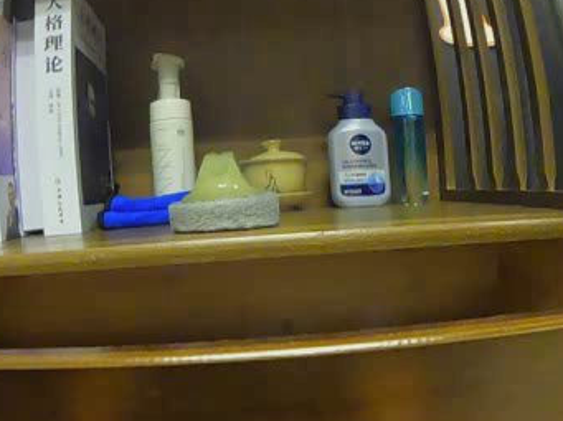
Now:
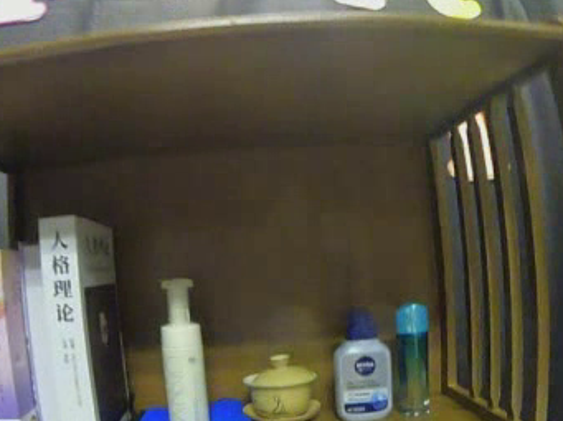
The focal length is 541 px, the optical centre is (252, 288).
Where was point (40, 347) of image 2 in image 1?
[24, 109]
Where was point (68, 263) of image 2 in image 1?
[62, 22]
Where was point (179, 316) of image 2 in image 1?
[169, 92]
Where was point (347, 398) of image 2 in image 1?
[343, 179]
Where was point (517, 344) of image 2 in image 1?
[515, 108]
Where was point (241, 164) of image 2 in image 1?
out of view
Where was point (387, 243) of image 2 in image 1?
[378, 52]
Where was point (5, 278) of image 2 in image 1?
out of view
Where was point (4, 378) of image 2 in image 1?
out of view
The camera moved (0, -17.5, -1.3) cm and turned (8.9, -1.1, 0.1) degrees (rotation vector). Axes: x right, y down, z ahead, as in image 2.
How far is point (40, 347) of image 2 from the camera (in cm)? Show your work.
Same point in image 1: (24, 109)
Lens distortion: too large to triangulate
Depth ≈ 49.0 cm
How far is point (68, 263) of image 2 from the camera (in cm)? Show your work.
Same point in image 1: (62, 22)
Lens distortion: too large to triangulate
Depth ≈ 45.7 cm
